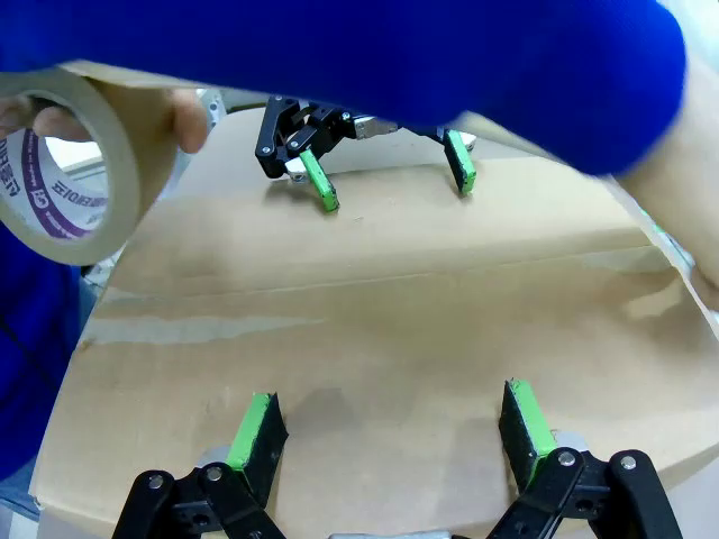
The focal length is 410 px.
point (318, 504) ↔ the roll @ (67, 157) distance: 36 in.
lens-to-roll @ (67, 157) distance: 28 in.
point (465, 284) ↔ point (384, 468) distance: 4 in.
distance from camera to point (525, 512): 3 in.
